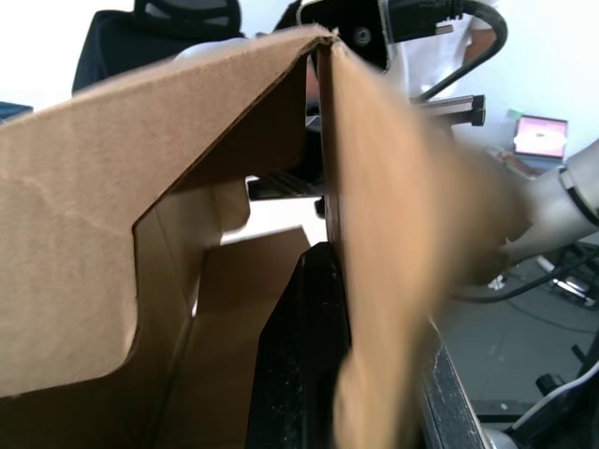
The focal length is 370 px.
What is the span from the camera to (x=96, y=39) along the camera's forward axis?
0.813 m

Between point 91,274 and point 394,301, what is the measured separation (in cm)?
4.6

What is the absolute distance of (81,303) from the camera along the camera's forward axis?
5.4 cm

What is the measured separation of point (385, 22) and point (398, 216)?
13.3 cm

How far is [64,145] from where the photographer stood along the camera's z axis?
0.051 m

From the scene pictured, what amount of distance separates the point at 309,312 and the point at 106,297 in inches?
1.34

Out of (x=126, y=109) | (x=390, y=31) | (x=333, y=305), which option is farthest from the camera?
(x=390, y=31)

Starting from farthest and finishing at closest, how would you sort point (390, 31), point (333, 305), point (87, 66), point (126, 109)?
point (87, 66)
point (390, 31)
point (333, 305)
point (126, 109)

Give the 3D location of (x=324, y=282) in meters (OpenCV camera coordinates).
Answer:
(0.005, 0.012, 0.074)

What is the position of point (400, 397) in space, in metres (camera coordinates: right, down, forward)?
(0.016, 0.027, 0.058)

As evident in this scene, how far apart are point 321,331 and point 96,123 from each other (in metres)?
0.049

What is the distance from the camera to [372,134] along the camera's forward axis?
0.065 meters

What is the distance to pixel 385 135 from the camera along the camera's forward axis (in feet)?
0.206

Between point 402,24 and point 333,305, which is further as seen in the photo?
point 402,24

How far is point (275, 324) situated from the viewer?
2.68 inches

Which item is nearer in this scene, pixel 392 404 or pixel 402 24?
pixel 392 404

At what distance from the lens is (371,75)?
0.067 m

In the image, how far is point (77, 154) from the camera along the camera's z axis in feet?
0.170

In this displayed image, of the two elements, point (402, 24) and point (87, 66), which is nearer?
point (402, 24)

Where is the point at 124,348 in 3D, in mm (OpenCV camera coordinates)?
(-26, 19, 54)

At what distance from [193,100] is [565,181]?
0.345 metres

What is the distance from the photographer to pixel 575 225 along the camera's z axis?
30.1 cm
